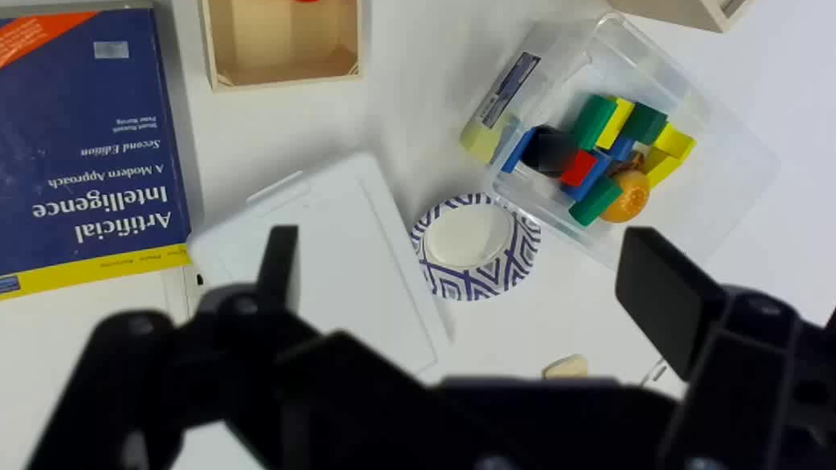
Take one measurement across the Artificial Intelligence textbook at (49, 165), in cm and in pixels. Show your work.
Actual size: about 24.4 cm
Edges: (23, 7), (69, 285)
Size in pixels = sqrt((69 - 23)^2 + (285 - 7)^2) = 282 px
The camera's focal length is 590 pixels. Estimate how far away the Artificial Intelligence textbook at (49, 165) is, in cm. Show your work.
Distance = focal length * actual size / size in pixels = 590 * 24.4 / 282 = 51.0 cm
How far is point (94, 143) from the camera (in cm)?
49.9
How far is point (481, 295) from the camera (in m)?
0.69
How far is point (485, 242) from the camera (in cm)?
70.8
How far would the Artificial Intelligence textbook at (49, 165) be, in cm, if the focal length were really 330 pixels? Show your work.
Distance = focal length * actual size / size in pixels = 330 * 24.4 / 282 = 28.6 cm
